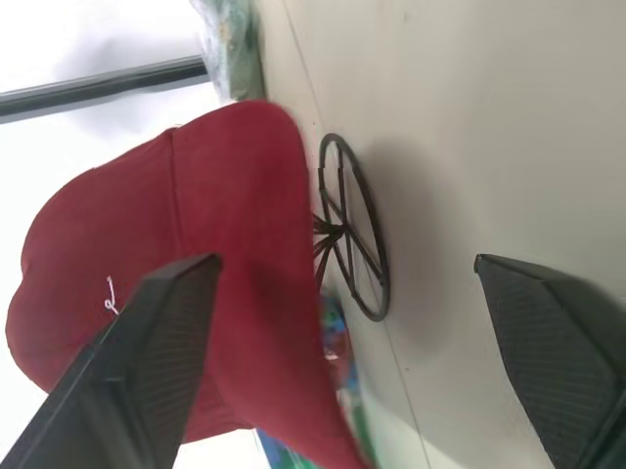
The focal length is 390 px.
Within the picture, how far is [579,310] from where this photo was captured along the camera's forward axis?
0.066 meters

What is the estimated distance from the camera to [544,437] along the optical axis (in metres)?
0.074

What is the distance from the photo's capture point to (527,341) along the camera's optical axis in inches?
3.08

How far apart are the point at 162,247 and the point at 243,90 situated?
16.39 inches

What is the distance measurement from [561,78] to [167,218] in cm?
13.0

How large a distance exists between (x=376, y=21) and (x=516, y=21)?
3.52 inches

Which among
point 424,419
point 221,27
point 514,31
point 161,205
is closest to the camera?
point 514,31

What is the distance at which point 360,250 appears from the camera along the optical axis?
263 millimetres

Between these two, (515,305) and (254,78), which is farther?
(254,78)

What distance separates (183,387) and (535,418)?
0.231 feet

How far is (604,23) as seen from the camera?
78 mm

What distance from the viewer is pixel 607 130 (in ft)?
0.276

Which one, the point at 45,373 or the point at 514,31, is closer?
the point at 514,31

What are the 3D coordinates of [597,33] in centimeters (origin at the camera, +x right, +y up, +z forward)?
(6.0, 4.3, 8.0)

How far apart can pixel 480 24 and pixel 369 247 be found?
154mm

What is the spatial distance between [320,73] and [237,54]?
0.770 ft

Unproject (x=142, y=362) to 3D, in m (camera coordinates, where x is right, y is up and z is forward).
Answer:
(-0.027, -0.020, 0.061)

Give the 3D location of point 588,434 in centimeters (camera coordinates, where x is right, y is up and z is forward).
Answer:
(4.5, -3.3, 6.2)

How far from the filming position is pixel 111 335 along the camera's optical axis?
0.062 meters

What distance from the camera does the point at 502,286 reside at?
90 mm

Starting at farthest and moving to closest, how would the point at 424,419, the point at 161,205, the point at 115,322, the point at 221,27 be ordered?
the point at 221,27
the point at 424,419
the point at 161,205
the point at 115,322

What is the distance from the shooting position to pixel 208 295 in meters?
0.092

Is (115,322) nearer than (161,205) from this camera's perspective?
Yes
